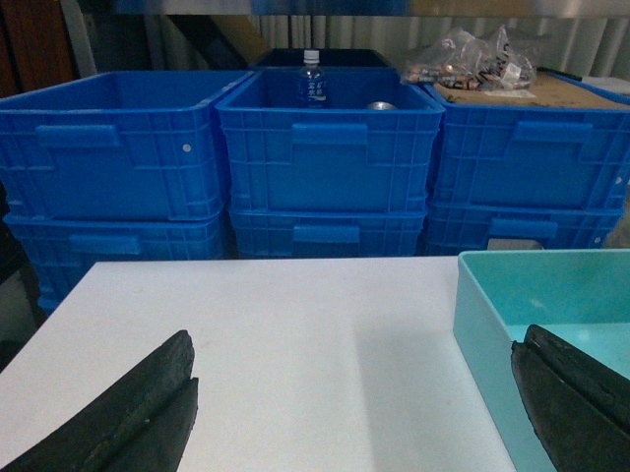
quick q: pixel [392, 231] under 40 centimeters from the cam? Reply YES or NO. NO.
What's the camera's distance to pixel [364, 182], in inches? Pixel [364, 182] sits about 23.3 inches away.
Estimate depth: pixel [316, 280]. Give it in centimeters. 55.2 centimeters or so.
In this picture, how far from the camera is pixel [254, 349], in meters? Roughly 0.442 meters.
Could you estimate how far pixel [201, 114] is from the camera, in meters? Somewhere near 0.516 meters.
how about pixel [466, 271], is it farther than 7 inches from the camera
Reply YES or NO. YES.
